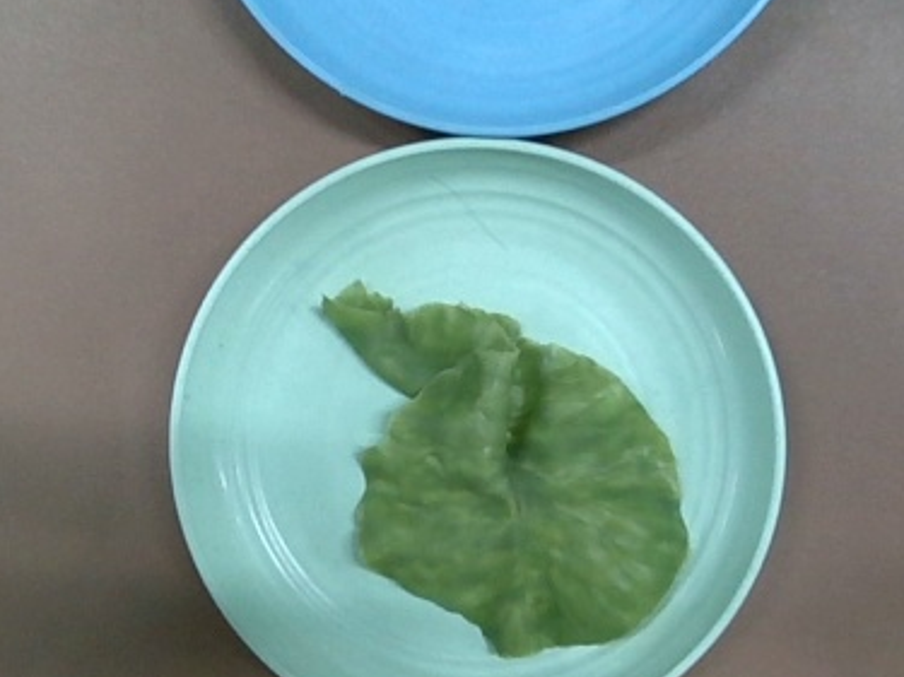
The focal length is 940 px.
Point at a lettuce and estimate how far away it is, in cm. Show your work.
Position in the image: (521, 478)
Opposite edges: (490, 315), (537, 653)
Apparent size = sqrt((537 - 490)^2 + (653 - 315)^2) = 341 px
Actual size: about 11.6 cm
Depth = focal length * actual size / apparent size = 940 * 11.6 / 341 = 32.0 cm
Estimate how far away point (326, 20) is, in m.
0.293
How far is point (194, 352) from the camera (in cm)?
30.3
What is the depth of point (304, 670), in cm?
31.2
